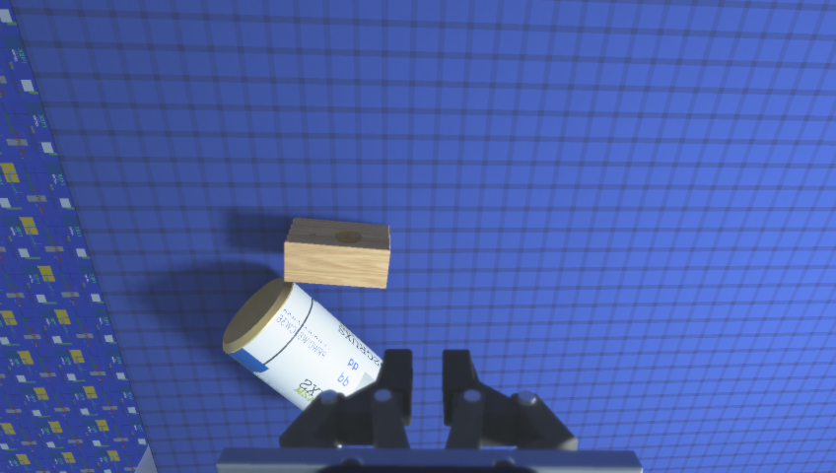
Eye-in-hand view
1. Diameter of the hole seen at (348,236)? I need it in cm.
1.9
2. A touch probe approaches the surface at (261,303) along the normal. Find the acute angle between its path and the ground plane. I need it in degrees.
0
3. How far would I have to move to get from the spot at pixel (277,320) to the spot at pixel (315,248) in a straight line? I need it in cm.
5.3
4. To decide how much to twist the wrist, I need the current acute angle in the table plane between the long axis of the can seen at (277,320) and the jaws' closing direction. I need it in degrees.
52
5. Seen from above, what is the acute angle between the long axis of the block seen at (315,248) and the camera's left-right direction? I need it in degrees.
7
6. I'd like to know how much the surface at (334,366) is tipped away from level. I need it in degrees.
44
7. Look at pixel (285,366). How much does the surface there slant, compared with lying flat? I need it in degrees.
7
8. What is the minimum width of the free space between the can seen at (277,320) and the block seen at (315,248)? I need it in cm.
0.8
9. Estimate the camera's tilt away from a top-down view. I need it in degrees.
27
